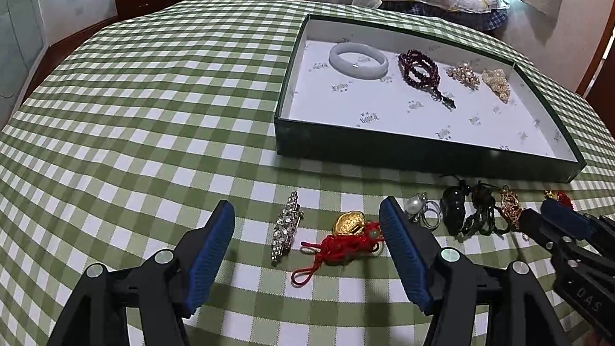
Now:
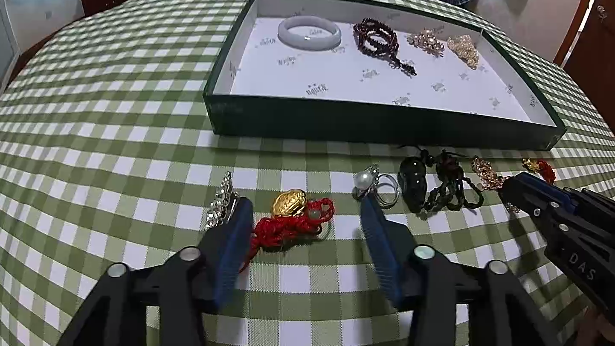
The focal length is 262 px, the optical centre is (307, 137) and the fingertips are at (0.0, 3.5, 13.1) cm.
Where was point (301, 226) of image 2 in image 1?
[362, 244]
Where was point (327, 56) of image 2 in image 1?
[376, 85]
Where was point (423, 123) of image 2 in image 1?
[461, 155]
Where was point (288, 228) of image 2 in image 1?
[350, 245]
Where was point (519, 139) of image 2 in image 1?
[543, 172]
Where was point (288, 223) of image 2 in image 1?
[350, 241]
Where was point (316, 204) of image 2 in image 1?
[374, 225]
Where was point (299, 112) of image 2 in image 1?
[357, 140]
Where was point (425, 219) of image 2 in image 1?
[461, 242]
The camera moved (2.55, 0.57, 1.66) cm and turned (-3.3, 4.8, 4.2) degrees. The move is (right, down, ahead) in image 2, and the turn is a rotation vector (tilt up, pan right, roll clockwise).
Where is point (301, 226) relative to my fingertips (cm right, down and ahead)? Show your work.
Match in image 1: (362, 244)
Lens distortion: too large to triangulate
Depth ≈ 12.2 cm
Right of the camera ≈ -0.3 cm
Down from the camera ≈ 4.3 cm
From the fingertips = (right, down, depth) - fingertips = (-0.3, 4.3, 12.2) - (0.0, 3.5, 13.1) = (-0.3, 0.8, -0.9) cm
Is that point where the fingertips would close? yes
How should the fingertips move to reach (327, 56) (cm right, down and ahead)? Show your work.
Match in image 1: (376, 85)
Lens distortion: too large to triangulate
Depth ≈ 24.6 cm
Right of the camera ≈ 1.9 cm
Down from the camera ≈ -7.9 cm
From the fingertips = (right, down, depth) - fingertips = (1.9, -7.9, 24.6) - (0.0, 3.5, 13.1) = (1.9, -11.4, 11.5) cm
Is that point where the fingertips would close? no
